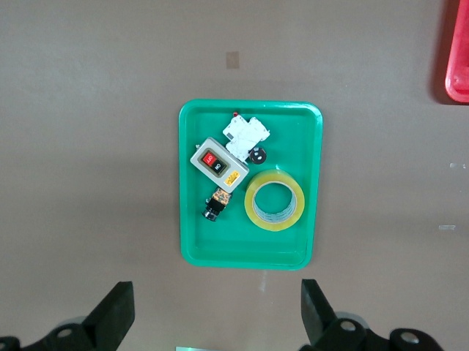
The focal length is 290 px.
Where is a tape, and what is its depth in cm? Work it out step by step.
Pixel: (274, 222)
Opposite edges: (274, 170), (274, 230)
Span in pixels = 230 - 170 = 60 px
Actual span ≈ 11.5 cm
Depth = focal length · actual span / span in pixels = 290 · 11.5 / 60 = 55.6 cm
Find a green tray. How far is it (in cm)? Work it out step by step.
Pixel: (231, 241)
Opposite edges: (245, 267), (251, 100)
Span in pixels = √((251 - 245)² + (267 - 100)²) = 167 px
Actual span ≈ 33.2 cm
Depth = focal length · actual span / span in pixels = 290 · 33.2 / 167 = 57.7 cm
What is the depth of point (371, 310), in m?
0.618
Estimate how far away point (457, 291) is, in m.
0.597
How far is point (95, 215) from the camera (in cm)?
60.1
